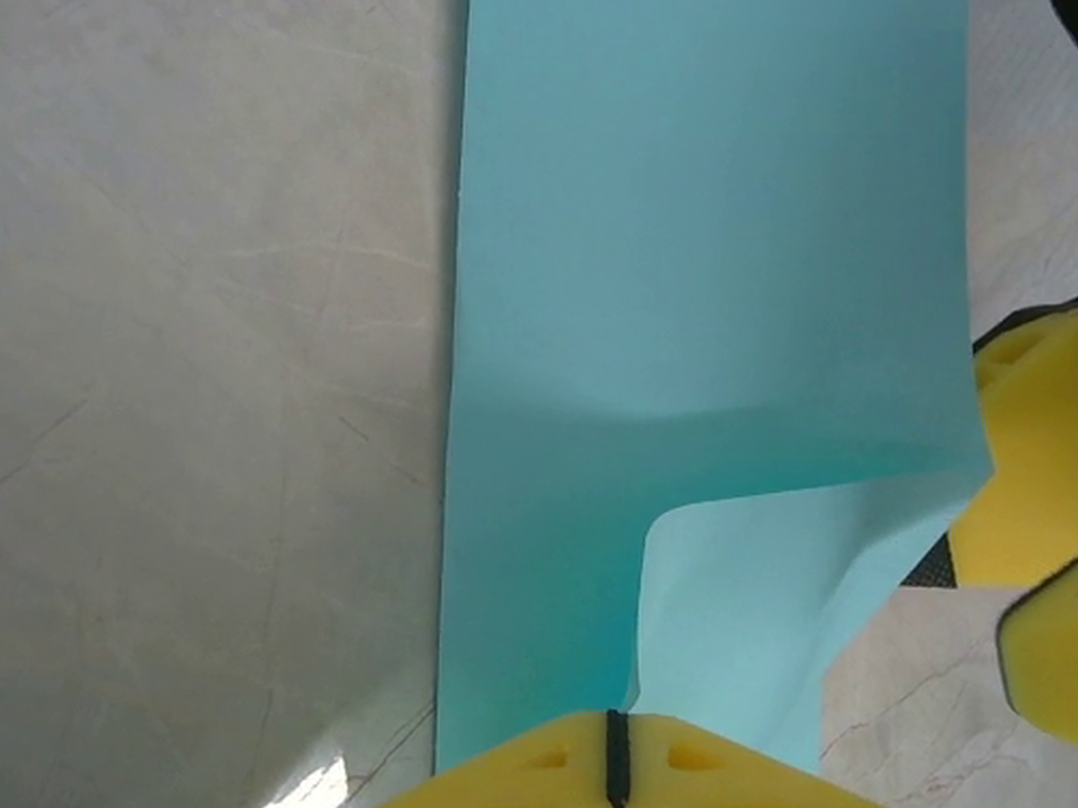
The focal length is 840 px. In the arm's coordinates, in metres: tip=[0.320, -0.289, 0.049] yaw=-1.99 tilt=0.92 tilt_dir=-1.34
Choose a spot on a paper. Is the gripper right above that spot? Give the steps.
Paper: at (708, 290)
Going straight down, the gripper lands at: (465, 714)
Error right in the picture ≈ 0.045 m
Error up in the picture ≈ 0.064 m
Picture right, in the arm's axes = (cos(yaw), sin(yaw)) = (cos(-1.99), sin(-1.99)) = (-0.407, -0.913)
Picture up, in the arm's axes = (-sin(yaw), cos(yaw)) = (0.913, -0.407)
Move = error right * picture right + error up * picture up = 0.045 * (-0.407, -0.913) + 0.064 * (0.913, -0.407) = (0.040, -0.067) m
Goal = tip + move = (0.320, -0.289) + (0.040, -0.067) = (0.360, -0.356) m
Length of the move = sqrt(0.040^2 + (-0.067)^2) = 0.078 m
Lined up (within 0.02 m)? 0.078 >= 0.02, so no
